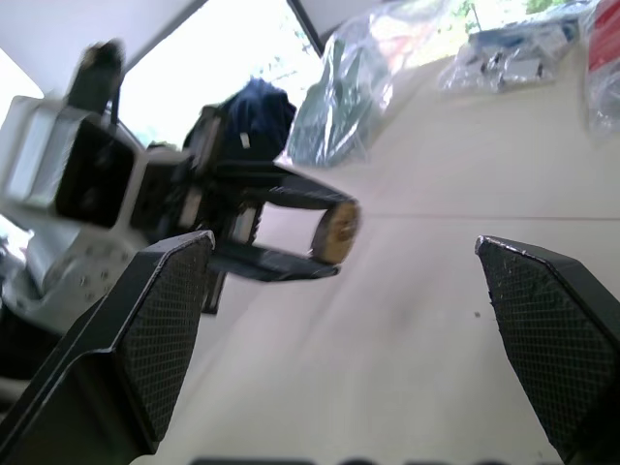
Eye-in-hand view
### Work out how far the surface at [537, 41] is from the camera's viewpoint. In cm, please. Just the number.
41.8

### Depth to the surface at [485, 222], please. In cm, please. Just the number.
29.2

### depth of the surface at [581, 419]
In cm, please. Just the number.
6.3

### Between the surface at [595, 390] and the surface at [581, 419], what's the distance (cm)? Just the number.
0.6

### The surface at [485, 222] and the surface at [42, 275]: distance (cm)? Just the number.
29.0

